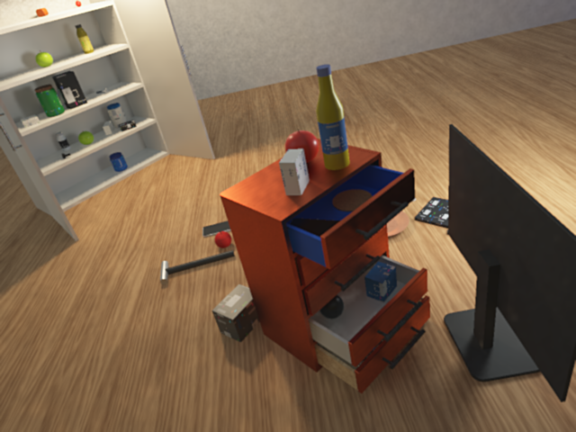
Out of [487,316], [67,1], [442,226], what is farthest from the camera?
[67,1]

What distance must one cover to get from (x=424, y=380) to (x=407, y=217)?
0.677 m

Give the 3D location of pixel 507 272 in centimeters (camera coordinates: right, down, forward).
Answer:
(46.3, 11.9, 91.9)

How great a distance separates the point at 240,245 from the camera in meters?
1.079

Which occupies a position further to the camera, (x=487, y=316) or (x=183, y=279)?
(x=183, y=279)

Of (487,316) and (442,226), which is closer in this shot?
(487,316)

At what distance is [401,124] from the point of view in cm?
235.1

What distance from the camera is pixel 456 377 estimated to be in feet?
3.430

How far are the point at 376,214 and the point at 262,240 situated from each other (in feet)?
0.850

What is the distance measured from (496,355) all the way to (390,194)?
0.498 meters

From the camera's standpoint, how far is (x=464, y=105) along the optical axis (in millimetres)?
2404

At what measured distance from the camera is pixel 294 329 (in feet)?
3.600

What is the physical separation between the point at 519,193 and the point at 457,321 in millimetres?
493

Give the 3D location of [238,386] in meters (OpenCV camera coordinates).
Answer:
(-0.128, 0.447, 1.141)

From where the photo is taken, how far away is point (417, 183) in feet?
5.971

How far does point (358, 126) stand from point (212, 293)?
1.395 meters

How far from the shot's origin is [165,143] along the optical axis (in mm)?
2590

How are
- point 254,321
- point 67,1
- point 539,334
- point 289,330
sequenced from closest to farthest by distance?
point 539,334 → point 289,330 → point 254,321 → point 67,1

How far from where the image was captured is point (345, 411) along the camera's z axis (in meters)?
1.026

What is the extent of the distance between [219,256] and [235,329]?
1.381ft

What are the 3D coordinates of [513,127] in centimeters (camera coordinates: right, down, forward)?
(107.6, -42.3, 207.8)

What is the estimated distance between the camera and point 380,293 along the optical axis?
113.5cm
